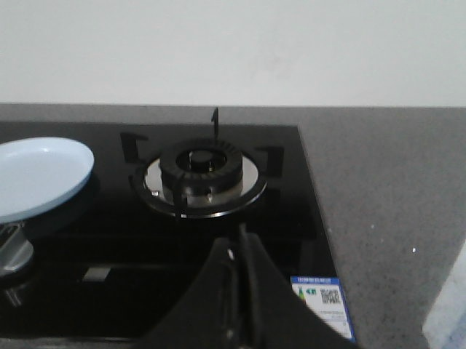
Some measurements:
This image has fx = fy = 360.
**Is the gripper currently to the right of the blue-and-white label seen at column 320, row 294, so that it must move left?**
no

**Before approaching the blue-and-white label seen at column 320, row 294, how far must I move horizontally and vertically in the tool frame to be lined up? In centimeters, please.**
7.8 cm to the right, then 15.5 cm down

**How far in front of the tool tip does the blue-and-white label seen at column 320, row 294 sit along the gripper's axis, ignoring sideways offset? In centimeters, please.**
around 16.9 cm

